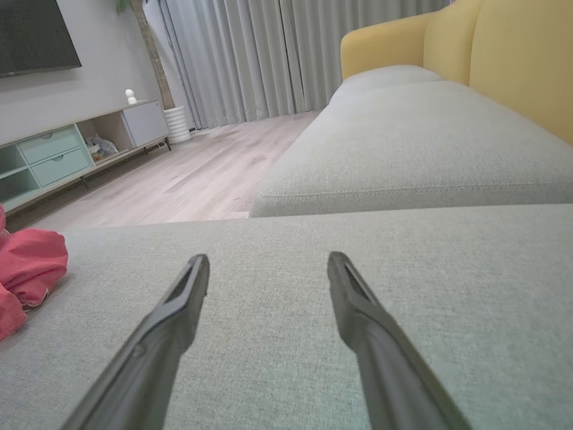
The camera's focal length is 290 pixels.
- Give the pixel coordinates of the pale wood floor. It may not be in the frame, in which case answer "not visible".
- (193, 179)
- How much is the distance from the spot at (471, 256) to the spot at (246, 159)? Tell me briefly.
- About 1.93 m, straight-line.
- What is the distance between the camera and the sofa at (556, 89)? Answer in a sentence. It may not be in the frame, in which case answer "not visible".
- That's 0.63 m.
